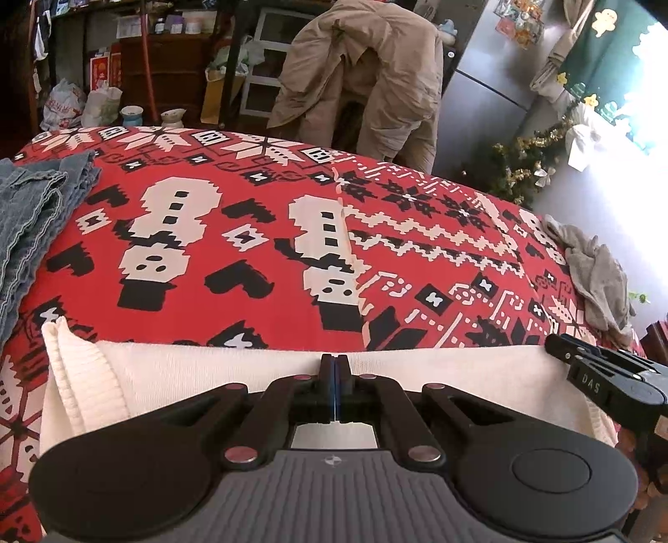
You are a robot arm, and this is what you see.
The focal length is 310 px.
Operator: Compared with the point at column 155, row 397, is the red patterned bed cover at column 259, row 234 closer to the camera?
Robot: no
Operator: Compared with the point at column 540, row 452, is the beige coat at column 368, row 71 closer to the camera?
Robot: no
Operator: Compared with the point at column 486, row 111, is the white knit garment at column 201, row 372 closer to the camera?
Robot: yes
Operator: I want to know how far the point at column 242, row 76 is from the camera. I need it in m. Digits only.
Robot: 1.175
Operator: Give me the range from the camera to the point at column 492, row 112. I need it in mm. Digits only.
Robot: 1240
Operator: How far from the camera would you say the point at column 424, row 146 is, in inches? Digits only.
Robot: 38.0
